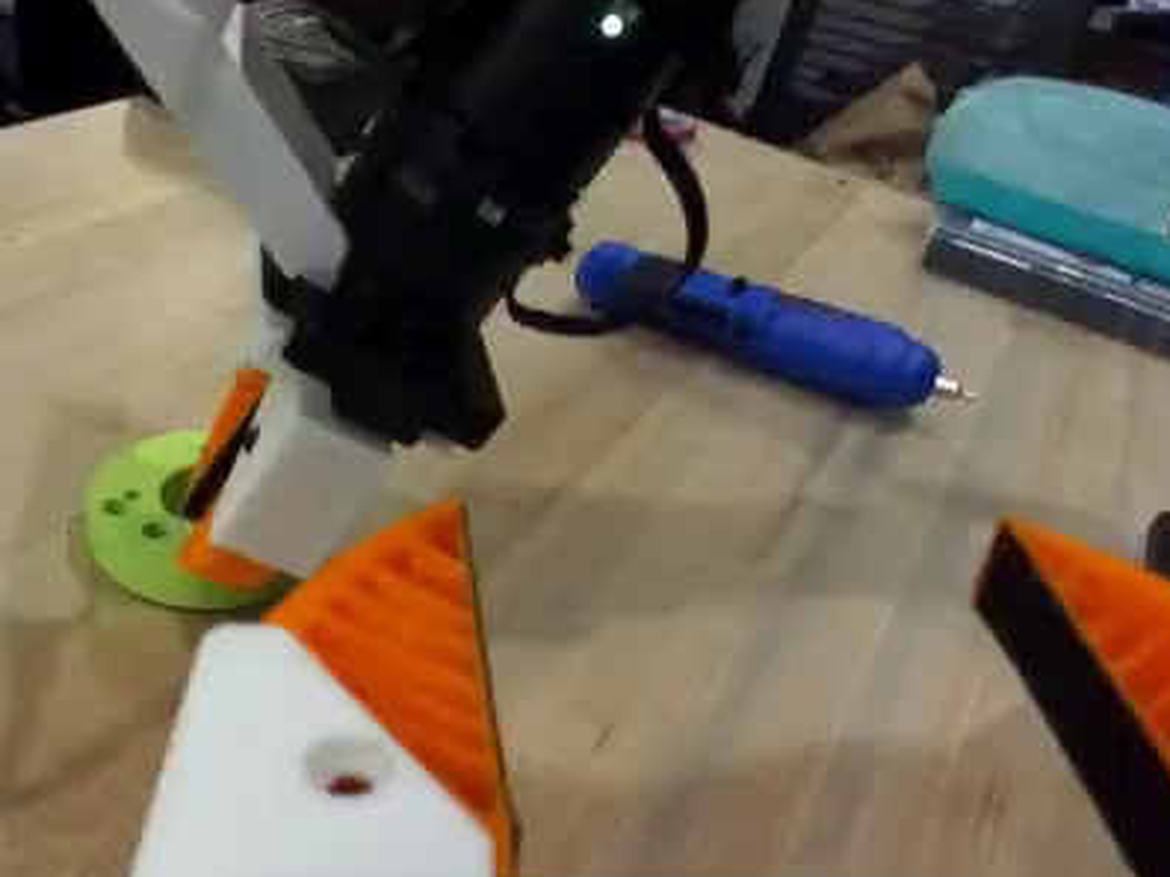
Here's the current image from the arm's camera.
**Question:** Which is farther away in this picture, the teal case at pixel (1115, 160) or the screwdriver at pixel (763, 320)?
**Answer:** The teal case.

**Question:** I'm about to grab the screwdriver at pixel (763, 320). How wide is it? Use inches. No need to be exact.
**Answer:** ~2 inches.

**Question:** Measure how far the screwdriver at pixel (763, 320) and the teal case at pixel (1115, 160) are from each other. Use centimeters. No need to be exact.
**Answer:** ~35 centimeters.

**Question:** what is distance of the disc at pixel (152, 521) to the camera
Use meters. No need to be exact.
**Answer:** ~0.39 meters.

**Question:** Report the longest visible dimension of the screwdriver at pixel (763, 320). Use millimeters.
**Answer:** ~209 millimeters.

